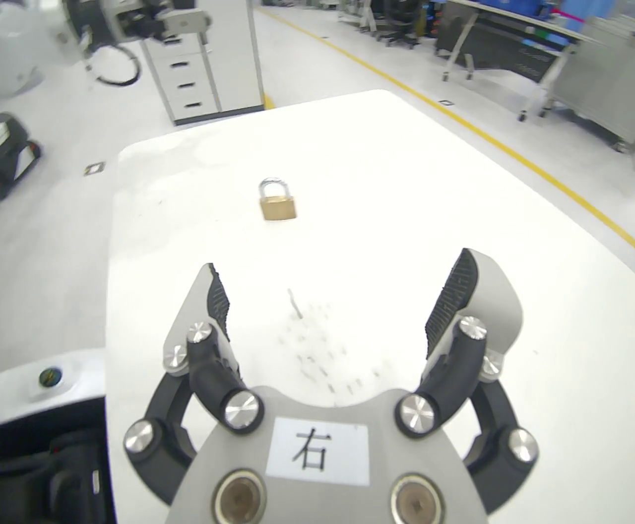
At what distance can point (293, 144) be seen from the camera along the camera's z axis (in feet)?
1.38

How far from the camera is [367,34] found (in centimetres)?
372.3

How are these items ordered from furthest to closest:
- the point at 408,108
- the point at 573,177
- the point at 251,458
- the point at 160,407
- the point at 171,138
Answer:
the point at 573,177 → the point at 408,108 → the point at 171,138 → the point at 160,407 → the point at 251,458

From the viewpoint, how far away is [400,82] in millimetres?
2457

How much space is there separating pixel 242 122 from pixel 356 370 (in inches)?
19.59

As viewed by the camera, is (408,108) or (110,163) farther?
(110,163)

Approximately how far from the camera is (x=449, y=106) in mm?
2120

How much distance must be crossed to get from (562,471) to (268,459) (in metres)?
0.25

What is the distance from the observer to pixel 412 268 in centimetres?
26.4

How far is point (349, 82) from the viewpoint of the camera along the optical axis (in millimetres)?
2410

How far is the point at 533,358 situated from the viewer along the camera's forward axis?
206mm

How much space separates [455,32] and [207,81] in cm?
306.4

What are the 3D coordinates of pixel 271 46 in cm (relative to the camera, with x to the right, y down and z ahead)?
(-73.0, -277.8, 308.6)

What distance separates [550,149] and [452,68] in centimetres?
177.9

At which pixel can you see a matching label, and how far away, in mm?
[317, 452], 49 mm

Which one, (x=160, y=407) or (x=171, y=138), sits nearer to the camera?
(x=160, y=407)

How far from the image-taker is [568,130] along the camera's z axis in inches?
75.82

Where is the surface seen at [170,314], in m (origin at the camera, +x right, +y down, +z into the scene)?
(-0.159, 0.066, 0.237)
